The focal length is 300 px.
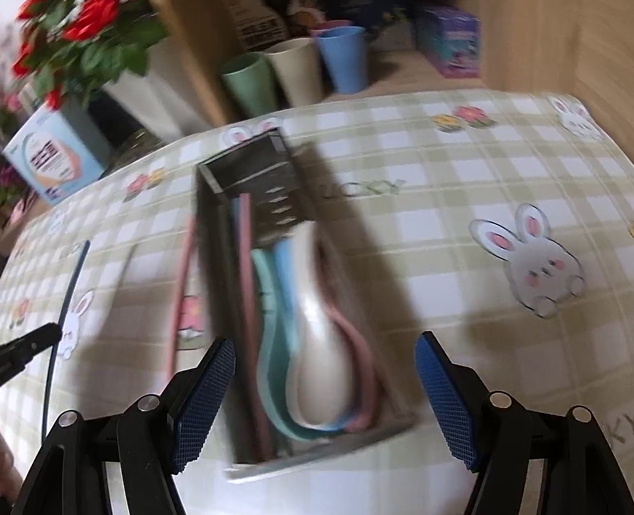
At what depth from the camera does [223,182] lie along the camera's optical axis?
0.315 m

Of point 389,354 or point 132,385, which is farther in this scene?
point 132,385

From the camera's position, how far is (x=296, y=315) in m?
0.182

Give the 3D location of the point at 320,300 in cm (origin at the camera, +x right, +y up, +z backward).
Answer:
(0.2, -2.6, -18.2)

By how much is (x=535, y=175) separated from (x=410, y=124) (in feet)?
0.494

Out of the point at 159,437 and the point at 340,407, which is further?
the point at 340,407

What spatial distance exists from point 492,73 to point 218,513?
0.603m

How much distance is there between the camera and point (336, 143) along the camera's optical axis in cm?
32.0

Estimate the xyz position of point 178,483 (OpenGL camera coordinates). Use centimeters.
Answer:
(-9.8, -15.7, -15.3)

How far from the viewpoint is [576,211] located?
0.198 meters

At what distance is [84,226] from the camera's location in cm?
38.9

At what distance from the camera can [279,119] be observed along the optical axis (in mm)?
369

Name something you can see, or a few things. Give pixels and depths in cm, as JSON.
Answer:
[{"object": "steel tray", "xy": [218, 254], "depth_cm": 24.0}, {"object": "pink chopstick", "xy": [247, 274], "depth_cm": 22.6}, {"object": "blue chopstick", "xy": [63, 312], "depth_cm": 28.7}]

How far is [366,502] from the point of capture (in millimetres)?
128

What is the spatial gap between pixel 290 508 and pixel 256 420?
0.201 feet

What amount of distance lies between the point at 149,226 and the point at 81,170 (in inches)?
17.16

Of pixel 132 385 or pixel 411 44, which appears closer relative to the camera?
pixel 132 385

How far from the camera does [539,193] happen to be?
0.220 meters
